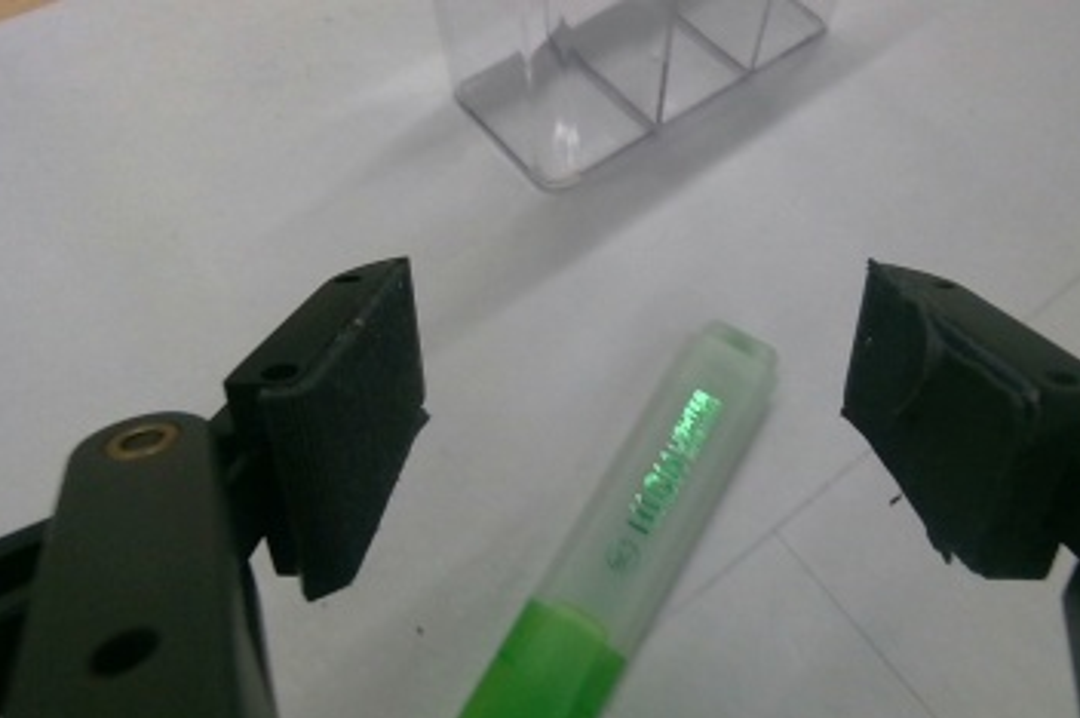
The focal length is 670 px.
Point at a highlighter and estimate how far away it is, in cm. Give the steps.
Position in the image: (648, 510)
Endpoints: (578, 522), (677, 583)
Size in the image = √((677 − 578)² + (583 − 522)²) = 116 px
Real size ≈ 2.6 cm
Distance from the camera = focal length × real size / size in the image = 670 × 2.6 / 116 = 15.0 cm
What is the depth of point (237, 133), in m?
0.214
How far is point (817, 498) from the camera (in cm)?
16.1
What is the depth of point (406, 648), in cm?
14.6
